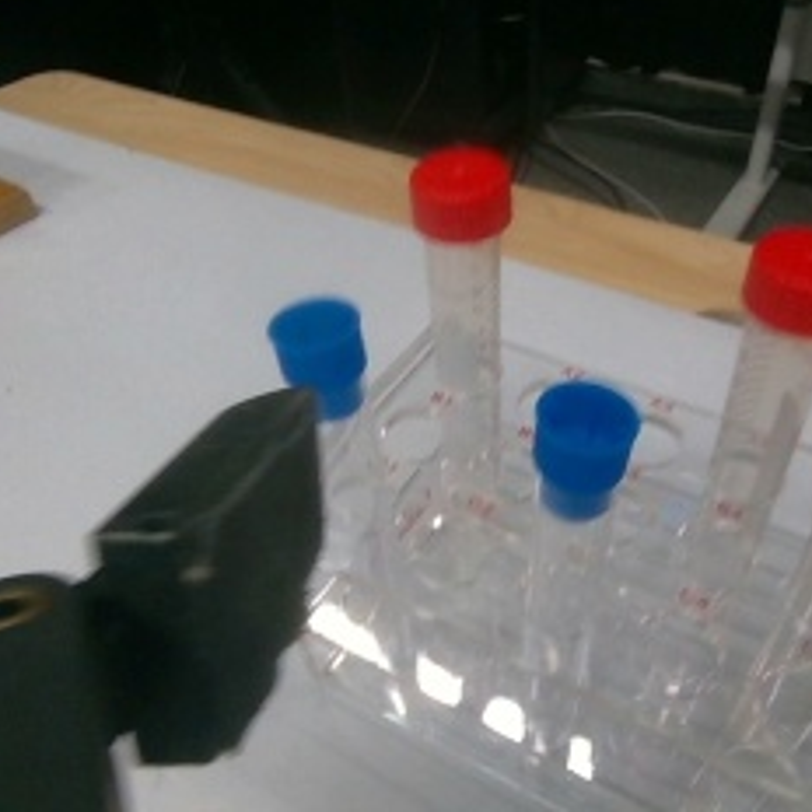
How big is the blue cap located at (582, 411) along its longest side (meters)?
It measures roughly 0.023 m.
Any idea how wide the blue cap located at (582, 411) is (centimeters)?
Close to 1.4 cm.
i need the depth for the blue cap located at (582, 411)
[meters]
Depth: 0.121 m.
